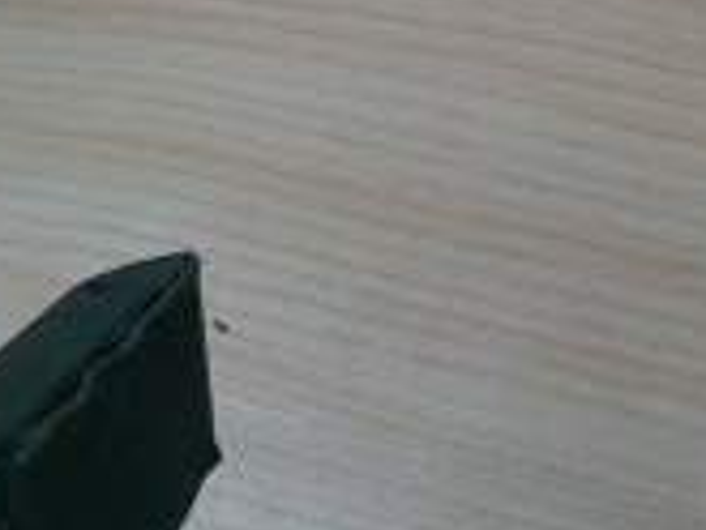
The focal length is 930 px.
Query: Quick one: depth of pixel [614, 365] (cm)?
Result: Approximately 14.4 centimeters.
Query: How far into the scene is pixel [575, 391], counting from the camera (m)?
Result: The depth is 0.143 meters.
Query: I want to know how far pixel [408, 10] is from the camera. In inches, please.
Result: It's 7.9 inches away.
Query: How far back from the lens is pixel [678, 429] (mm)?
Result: 136 millimeters or so.
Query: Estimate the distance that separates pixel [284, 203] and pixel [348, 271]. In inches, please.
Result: About 0.8 inches.
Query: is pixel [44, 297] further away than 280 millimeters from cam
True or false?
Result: False
